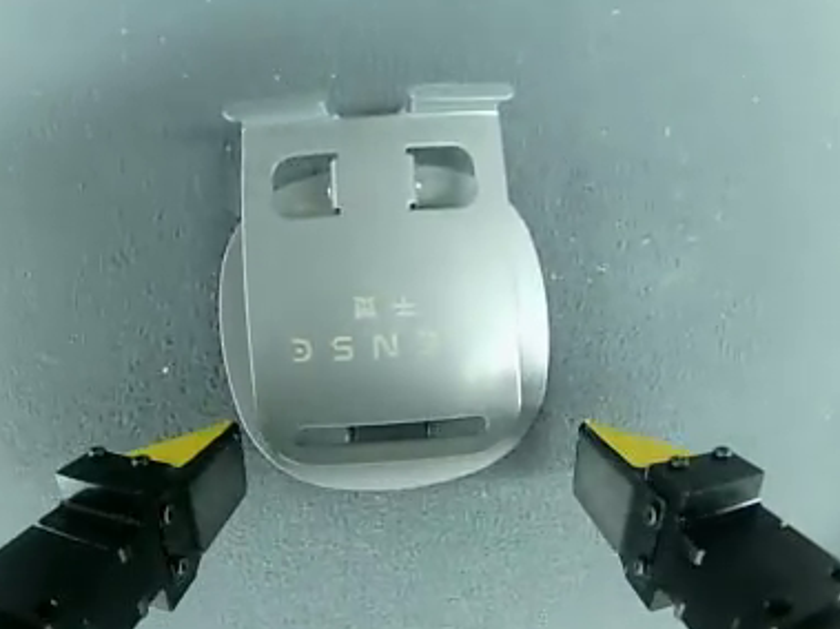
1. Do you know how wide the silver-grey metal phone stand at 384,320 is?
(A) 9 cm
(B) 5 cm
A
